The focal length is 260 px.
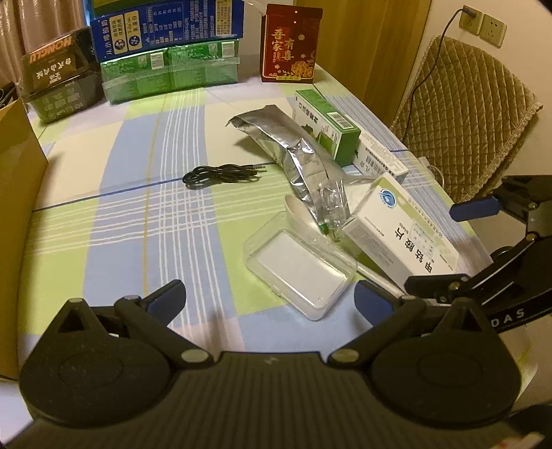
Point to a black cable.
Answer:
(223,172)

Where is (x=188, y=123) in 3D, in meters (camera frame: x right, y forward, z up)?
(-0.126, 0.361, 0.147)

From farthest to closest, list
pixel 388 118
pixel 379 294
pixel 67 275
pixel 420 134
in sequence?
1. pixel 388 118
2. pixel 420 134
3. pixel 67 275
4. pixel 379 294

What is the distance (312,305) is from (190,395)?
0.562 ft

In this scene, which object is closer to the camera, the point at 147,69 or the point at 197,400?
the point at 197,400

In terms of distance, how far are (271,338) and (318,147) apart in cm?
19.5

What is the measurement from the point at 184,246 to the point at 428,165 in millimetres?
684

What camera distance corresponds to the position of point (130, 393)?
42mm

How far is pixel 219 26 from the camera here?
35.4 centimetres

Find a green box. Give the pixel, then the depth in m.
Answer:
(327, 126), 0.291 m

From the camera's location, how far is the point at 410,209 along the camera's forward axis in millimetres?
210

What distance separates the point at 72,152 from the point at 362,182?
1.383 ft

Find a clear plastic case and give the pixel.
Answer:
(298, 264)

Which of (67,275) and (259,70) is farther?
(259,70)

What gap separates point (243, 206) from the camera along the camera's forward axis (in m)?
0.270

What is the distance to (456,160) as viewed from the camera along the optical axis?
0.609 meters

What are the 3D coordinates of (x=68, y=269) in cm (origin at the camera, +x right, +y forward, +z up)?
(-21.0, 20.3, -5.1)

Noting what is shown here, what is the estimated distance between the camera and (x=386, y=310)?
100 mm

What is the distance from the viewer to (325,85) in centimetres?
47.9

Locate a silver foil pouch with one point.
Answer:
[289, 145]

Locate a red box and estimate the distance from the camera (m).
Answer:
(289, 44), 0.393 m

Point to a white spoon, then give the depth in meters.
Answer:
[300,216], 0.262 meters

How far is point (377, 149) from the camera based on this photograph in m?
0.288
